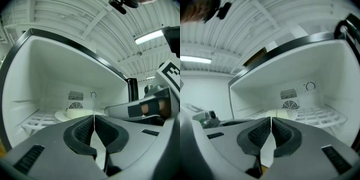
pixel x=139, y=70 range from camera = 10.5 feet
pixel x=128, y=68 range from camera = 10.6 feet
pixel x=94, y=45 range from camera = 5.6 feet
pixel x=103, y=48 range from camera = 6.5 feet
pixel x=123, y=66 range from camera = 10.3 feet
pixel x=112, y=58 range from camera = 7.9 feet
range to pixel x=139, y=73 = 11.5 feet
